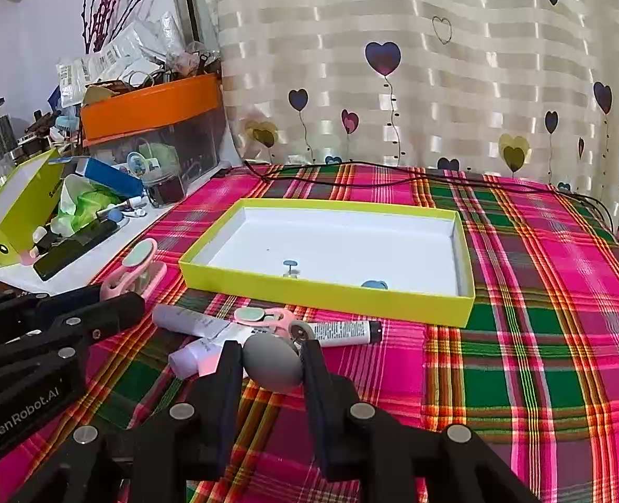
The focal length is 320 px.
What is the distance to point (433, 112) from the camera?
0.52m

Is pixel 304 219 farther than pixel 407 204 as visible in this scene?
No

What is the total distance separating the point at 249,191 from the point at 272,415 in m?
0.42

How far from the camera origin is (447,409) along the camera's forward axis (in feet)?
0.62

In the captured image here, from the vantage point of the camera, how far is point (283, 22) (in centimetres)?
48.4

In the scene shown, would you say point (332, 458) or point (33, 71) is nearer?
point (332, 458)

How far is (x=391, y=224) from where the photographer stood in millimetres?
385

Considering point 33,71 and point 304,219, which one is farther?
point 33,71

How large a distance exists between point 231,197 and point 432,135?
1.265ft

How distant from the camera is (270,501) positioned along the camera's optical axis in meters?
0.15

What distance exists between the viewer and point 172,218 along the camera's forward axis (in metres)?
0.48

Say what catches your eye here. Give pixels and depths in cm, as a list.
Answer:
- black cap [376,331]: 23.9 cm
- lilac tube [192,320]: 26.2 cm
- box [328,298]: 27.6 cm

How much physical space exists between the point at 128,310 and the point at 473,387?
23.5 centimetres

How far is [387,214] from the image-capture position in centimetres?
38.3

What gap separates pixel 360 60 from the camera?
51.2 cm

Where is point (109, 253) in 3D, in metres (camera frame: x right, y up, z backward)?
(-0.299, -0.001, -0.416)

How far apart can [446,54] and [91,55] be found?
74.0 cm

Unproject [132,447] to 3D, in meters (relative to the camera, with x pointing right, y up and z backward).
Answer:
(-0.042, -0.048, -0.059)
